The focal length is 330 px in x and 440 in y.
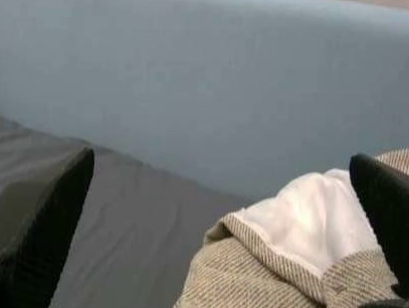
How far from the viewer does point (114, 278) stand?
46.5 centimetres

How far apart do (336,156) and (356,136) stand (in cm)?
5.1

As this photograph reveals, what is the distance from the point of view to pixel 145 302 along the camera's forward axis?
0.442 m

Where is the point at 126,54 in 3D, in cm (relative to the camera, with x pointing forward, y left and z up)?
(84.3, 20.3, 19.1)

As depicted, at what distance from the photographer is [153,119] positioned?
854 mm

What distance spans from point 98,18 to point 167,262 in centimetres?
56.0

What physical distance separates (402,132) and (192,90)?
1.546ft

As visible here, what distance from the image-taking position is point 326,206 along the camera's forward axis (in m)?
0.502

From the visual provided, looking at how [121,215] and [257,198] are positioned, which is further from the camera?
[257,198]

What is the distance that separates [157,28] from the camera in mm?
810

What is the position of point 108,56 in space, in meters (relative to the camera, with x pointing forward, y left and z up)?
(0.857, 0.255, 0.191)

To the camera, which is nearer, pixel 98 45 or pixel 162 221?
pixel 162 221

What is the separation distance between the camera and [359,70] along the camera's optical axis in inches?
28.02

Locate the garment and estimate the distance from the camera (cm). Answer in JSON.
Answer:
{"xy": [277, 303], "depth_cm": 40.2}

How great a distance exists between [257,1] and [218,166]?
30.6 centimetres

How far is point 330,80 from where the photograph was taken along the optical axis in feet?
2.391

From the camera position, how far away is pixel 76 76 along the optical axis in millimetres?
893
